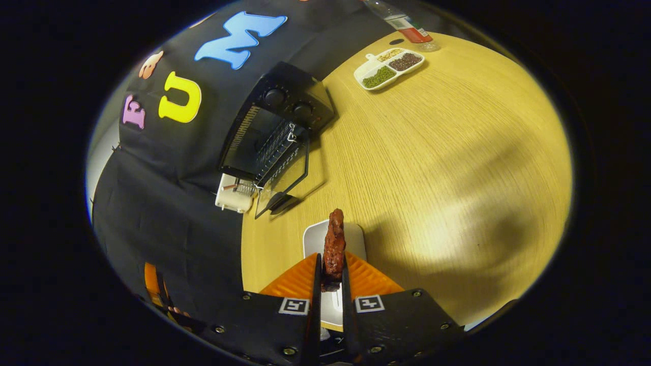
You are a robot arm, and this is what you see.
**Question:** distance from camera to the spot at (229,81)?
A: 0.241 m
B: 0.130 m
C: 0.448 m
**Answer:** C

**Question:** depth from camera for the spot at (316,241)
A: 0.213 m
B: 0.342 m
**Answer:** A

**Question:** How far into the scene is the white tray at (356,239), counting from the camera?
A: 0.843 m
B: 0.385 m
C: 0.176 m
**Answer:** C

